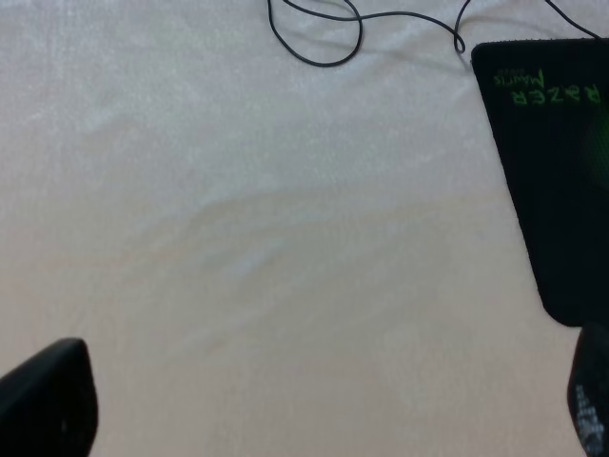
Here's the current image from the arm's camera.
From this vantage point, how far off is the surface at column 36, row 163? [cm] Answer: Around 40.4 centimetres.
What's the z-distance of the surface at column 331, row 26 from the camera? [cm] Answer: Around 48.6 centimetres.
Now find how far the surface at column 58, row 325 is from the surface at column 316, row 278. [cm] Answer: Around 15.8 centimetres.
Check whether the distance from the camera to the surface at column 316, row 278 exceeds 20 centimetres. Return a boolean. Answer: True
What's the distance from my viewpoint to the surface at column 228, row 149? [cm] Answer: Around 41.8 centimetres.
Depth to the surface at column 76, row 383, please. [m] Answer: Around 0.106 metres.
